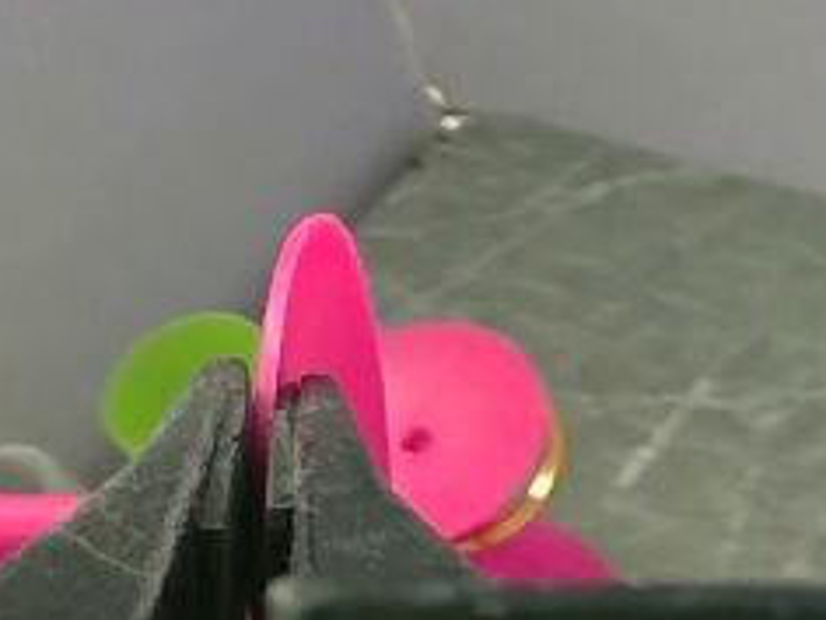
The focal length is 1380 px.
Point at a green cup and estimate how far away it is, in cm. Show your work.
Pixel: (148, 380)
Opposite edges: (101, 422), (243, 319)
Span in pixels = √((243 - 101)² + (422 - 319)²) = 175 px
Physical span ≈ 8.1 cm
Distance = focal length × physical span / span in pixels = 1380 × 8.1 / 175 = 63.9 cm
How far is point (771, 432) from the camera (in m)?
0.693
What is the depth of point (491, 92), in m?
0.955
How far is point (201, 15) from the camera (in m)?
0.845
